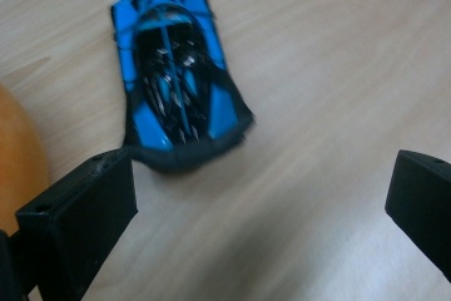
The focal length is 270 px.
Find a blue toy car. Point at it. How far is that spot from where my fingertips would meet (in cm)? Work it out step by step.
Where the fingertips would meet: at (258, 168), depth ~ 11.4 cm
Blue toy car: at (189, 118), depth ~ 15.2 cm
Forward = object depth - fingertip depth = 15.2 - 11.4 = 3.8 cm
Right of the fingertips ~ -3.5 cm
Down from the fingertips ~ -2.5 cm
Straight-line distance = sqrt(forward**2 + right**2 + down**2) = sqrt(3.8**2 + (-3.5)**2 + (-2.5)**2) = 5.7 cm
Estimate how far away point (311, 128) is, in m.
0.171
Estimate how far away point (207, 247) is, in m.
0.146
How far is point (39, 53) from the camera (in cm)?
19.7
